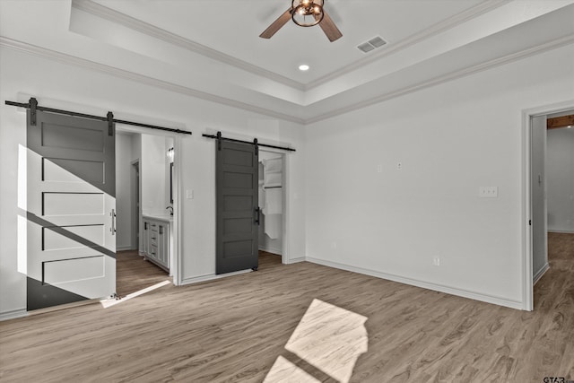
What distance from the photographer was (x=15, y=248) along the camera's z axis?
3.07 metres

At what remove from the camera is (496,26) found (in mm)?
2881

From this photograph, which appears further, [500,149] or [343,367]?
[500,149]

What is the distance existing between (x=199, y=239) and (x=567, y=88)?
4.72 metres

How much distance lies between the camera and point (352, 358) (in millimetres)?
2271

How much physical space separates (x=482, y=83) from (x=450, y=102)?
0.39 m

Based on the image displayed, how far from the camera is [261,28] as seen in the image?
10.9 feet

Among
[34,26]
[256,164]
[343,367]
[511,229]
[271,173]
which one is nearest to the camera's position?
[343,367]

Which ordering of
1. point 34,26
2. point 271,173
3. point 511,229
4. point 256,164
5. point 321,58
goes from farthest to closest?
point 271,173 > point 256,164 > point 321,58 > point 511,229 > point 34,26

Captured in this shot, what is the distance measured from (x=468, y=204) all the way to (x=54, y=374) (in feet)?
14.2

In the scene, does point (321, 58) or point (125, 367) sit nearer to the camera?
point (125, 367)

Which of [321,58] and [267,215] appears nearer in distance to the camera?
[321,58]

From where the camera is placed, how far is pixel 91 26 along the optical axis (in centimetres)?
297

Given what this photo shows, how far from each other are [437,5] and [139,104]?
11.8ft

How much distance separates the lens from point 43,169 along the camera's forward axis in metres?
3.21

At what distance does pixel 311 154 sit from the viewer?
579 cm

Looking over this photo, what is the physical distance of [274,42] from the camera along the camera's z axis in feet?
11.8

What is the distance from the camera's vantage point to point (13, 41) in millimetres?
3029

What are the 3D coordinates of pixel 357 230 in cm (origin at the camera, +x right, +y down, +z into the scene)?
(118, 66, 498)

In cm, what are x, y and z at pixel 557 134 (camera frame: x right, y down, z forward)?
(838, -175, 924)

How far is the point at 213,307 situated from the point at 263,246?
12.3 feet

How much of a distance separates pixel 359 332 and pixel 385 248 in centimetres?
207

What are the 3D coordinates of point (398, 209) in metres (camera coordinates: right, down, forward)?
(1.65, 0.27, 4.41)
